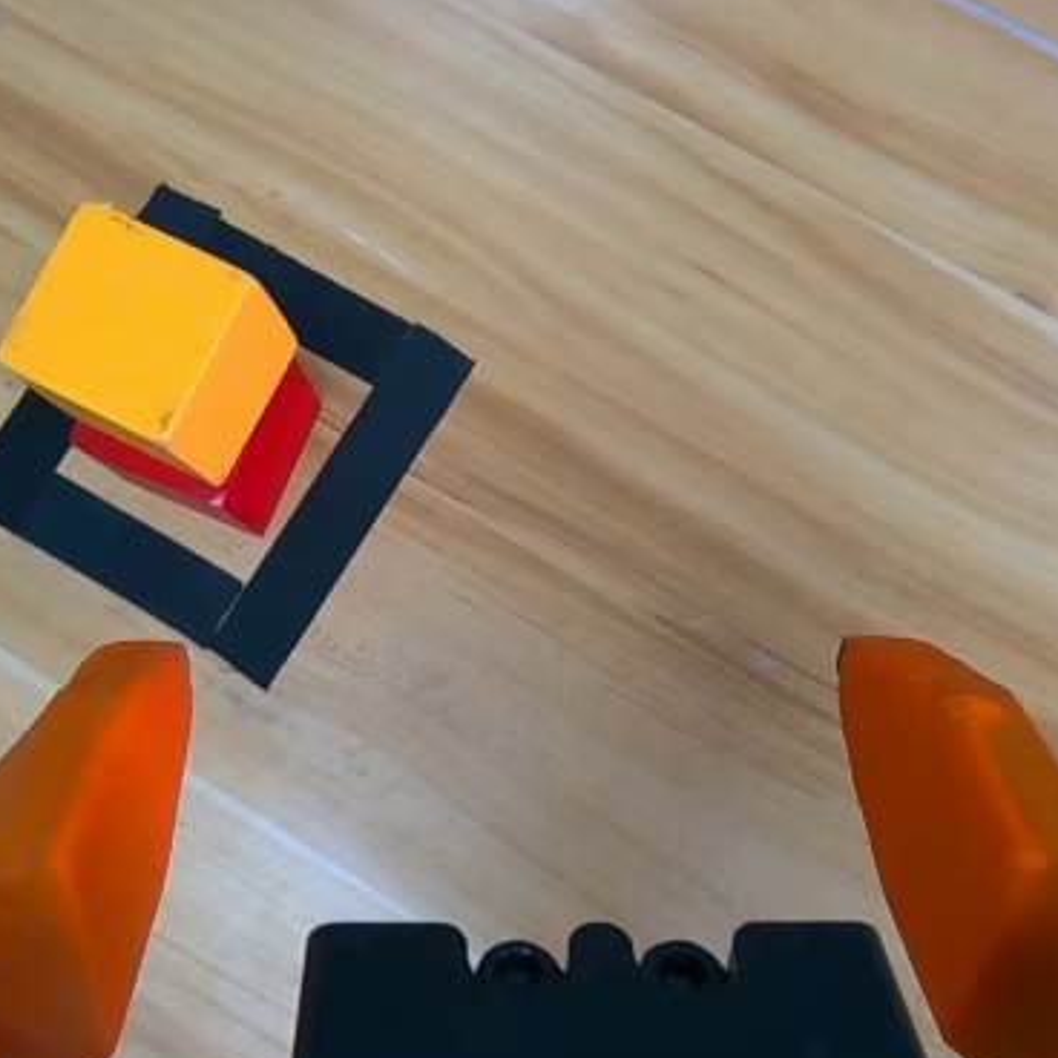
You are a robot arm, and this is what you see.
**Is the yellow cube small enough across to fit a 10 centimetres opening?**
yes

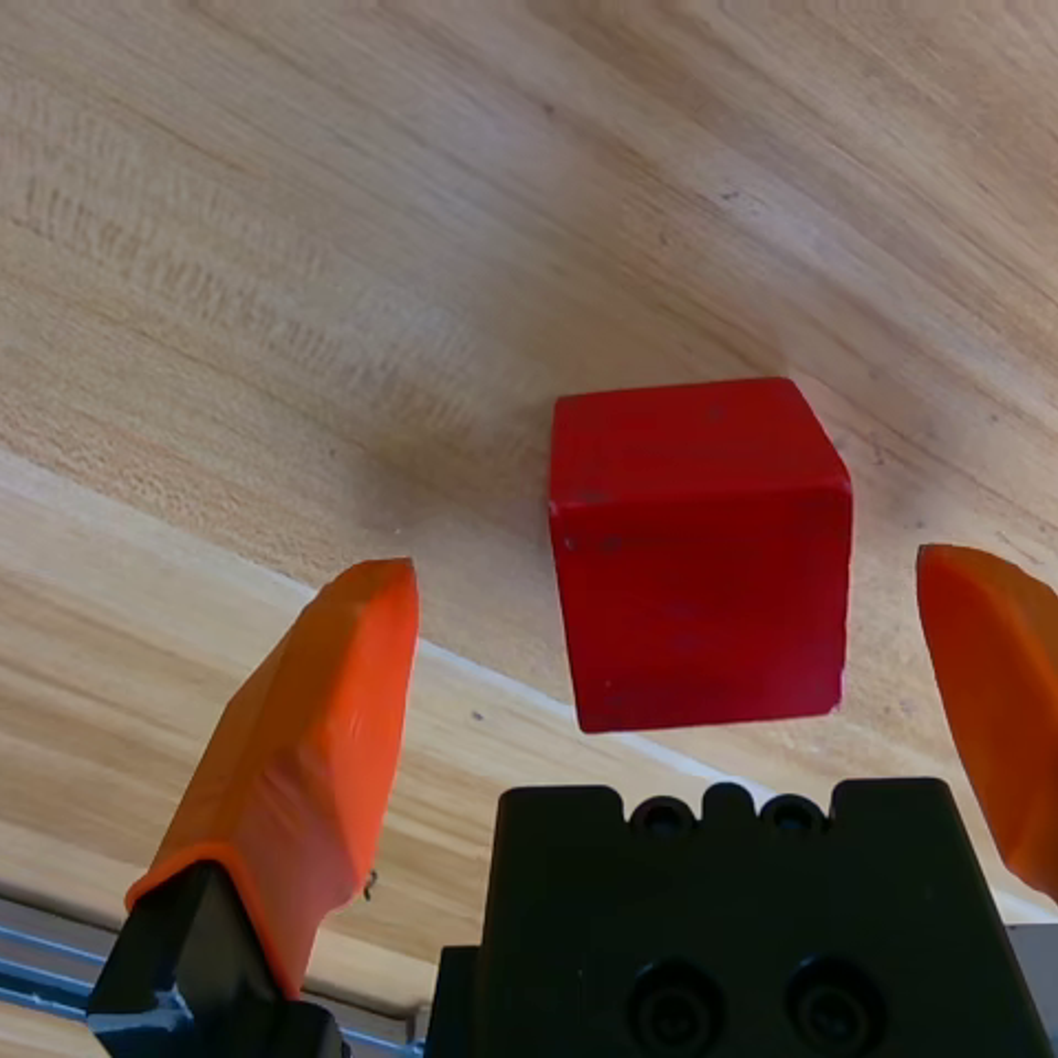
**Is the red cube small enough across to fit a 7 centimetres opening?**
yes

